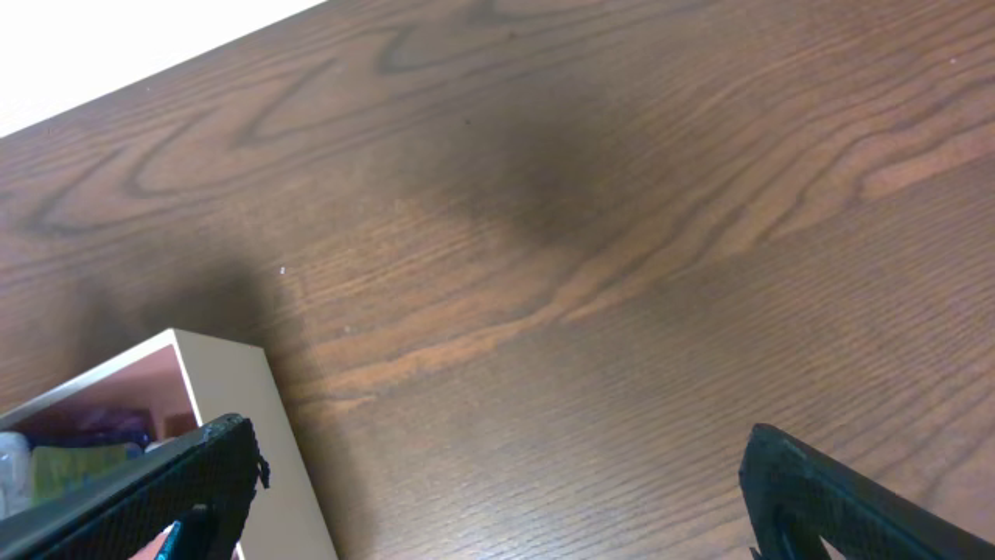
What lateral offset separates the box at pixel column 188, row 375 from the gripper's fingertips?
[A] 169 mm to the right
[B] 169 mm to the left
B
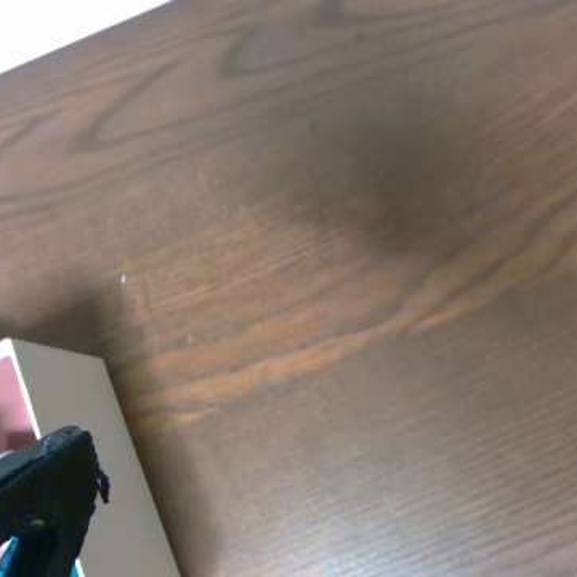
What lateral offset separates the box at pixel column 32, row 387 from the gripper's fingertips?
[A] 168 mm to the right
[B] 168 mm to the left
B
